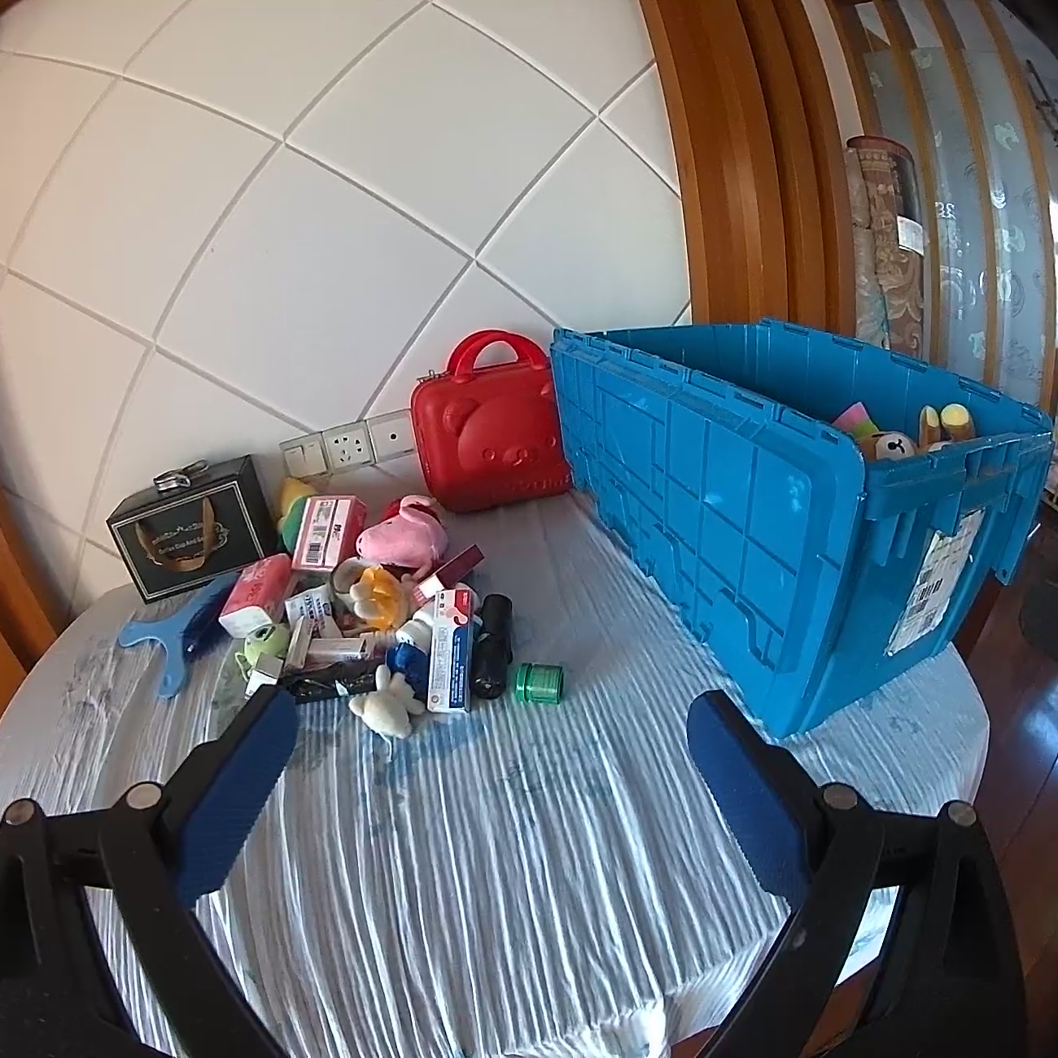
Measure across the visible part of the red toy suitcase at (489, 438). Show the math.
True size ≈ 29.1 cm
Opposite edges: (469, 335), (502, 504)
Size in pixels = √((502 - 469)² + (504 - 335)²) = 172 px
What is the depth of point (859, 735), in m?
0.36
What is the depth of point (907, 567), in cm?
28.0
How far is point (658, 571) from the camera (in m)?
0.49
